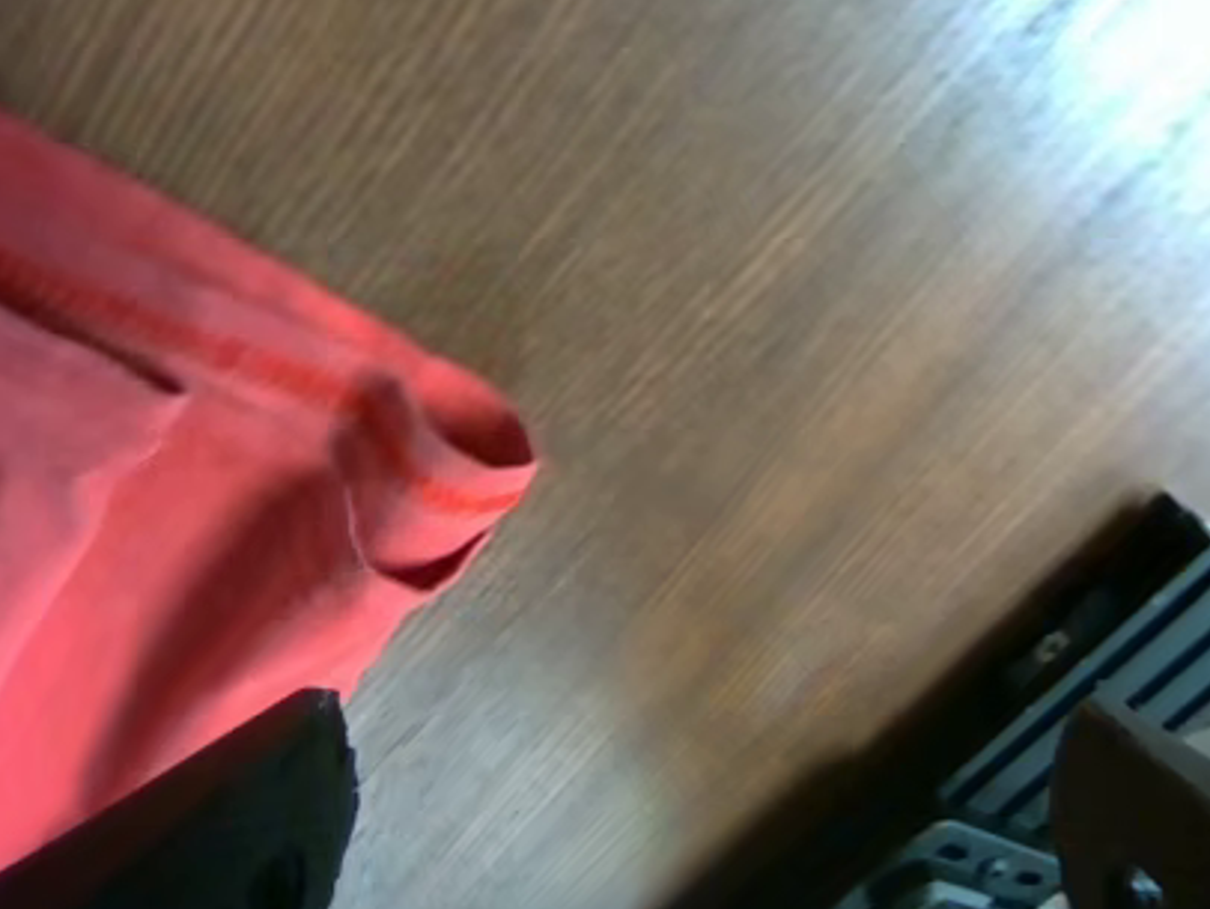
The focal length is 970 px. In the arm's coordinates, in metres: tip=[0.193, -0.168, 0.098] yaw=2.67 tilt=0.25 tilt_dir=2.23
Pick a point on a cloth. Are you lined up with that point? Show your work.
Cloth: at (129, 481)
Spot straight below the gripper: (579, 290)
Gap right in the picture ≈ -0.088 m
Gap up in the picture ≈ -0.032 m
Picture right, in the arm's axes = (cos(yaw), sin(yaw)) = (cos(2.67), sin(2.67)) = (-0.891, 0.454)
Picture up, in the arm's axes = (-sin(yaw), cos(yaw)) = (-0.454, -0.891)
Move = gap right × picture right + gap up × picture up = -0.088 × (-0.891, 0.454) + (-0.032) × (-0.454, -0.891) = (0.093, -0.011) m
Target = tip + move = (0.193, -0.168) + (0.093, -0.011) = (0.286, -0.179) m
Distance to move = √(0.093² + (-0.011)²) = 0.094 m
Lined up (within 0.02 m)? 0.094 ≥ 0.02, so no
